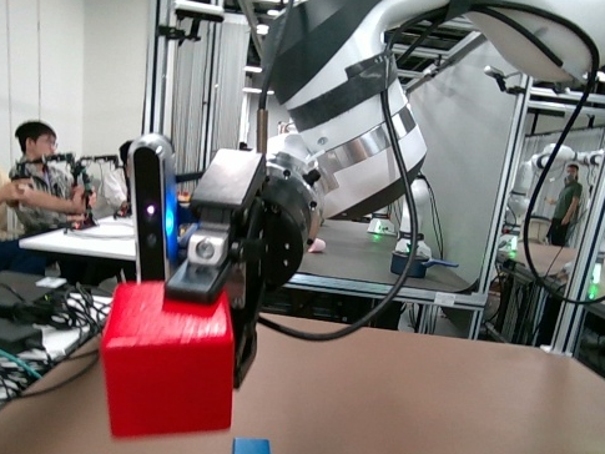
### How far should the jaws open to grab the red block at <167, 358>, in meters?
Looks like 0.068 meters.

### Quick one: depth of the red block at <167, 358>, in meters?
Looks like 0.250 meters.

